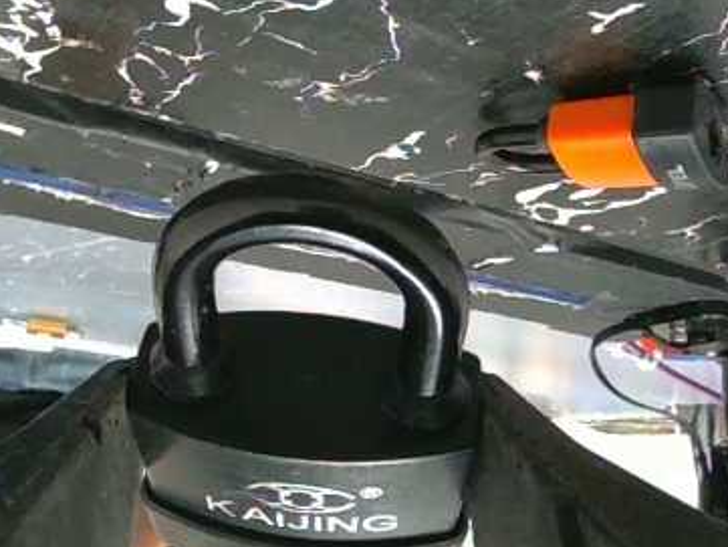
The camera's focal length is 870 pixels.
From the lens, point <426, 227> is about 4.3in away.
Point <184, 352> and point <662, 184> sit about 6.9in from each other.
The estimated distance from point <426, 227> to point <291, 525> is 2.2in.
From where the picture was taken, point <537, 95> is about 10.2in away.
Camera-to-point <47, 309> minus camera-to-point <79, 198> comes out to 11.2in.
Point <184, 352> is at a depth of 4.9in.
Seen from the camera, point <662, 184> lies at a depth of 10.0in.
